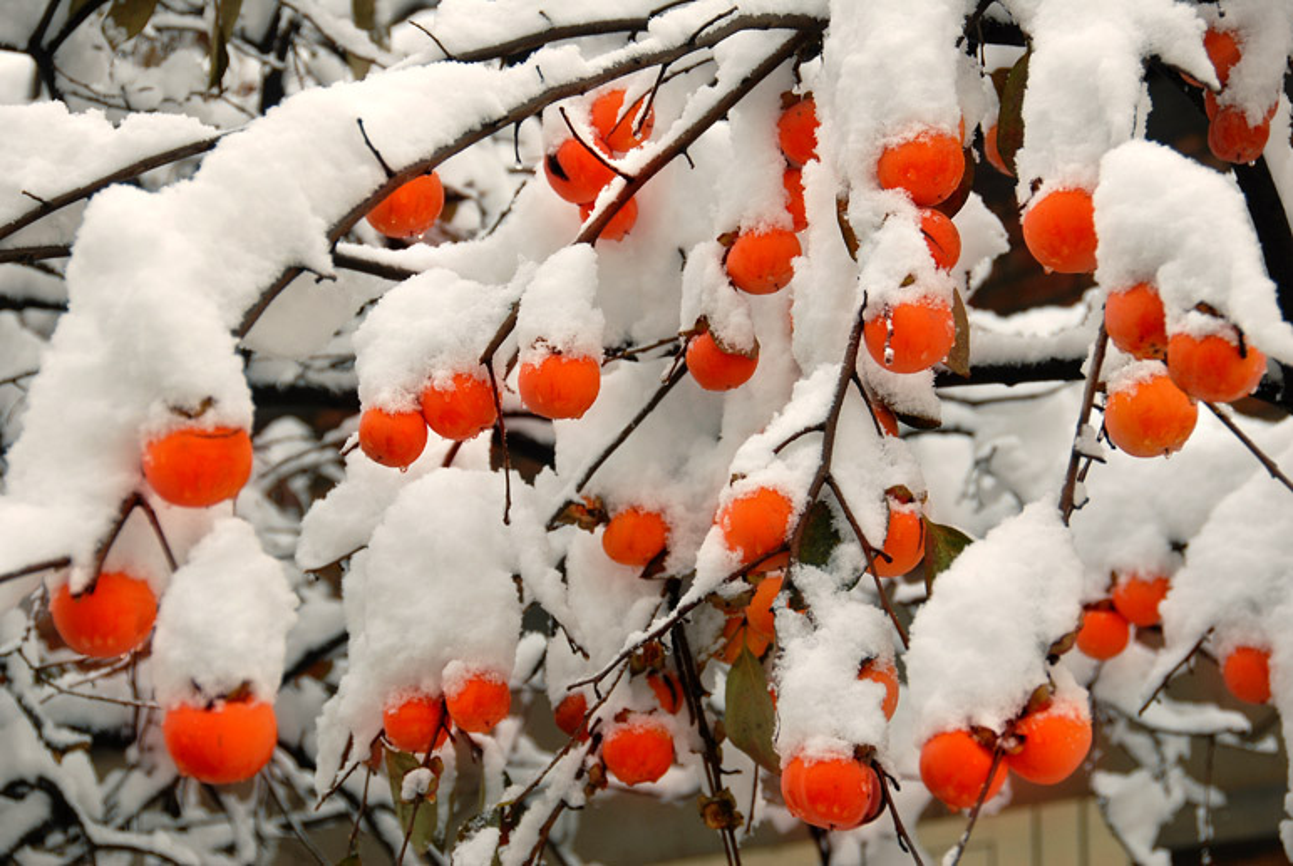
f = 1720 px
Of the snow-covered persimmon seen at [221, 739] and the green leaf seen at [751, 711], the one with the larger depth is the green leaf.
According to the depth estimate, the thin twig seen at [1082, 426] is 0.96m from the camera.
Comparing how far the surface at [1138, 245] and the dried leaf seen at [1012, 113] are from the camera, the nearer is the surface at [1138, 245].
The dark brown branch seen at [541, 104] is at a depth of 1.03m.
